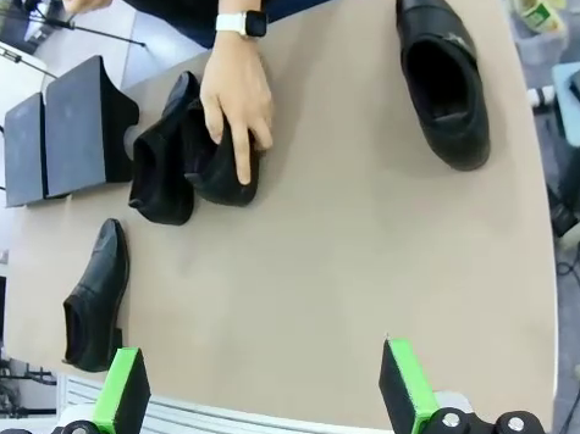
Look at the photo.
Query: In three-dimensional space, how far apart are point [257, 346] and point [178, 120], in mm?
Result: 361 mm
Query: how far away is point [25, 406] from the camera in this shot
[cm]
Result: 245 cm
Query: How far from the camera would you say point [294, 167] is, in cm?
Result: 60 cm
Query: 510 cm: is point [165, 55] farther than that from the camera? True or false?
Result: false
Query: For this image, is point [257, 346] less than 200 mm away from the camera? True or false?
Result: false
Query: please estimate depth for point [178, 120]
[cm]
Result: 67 cm
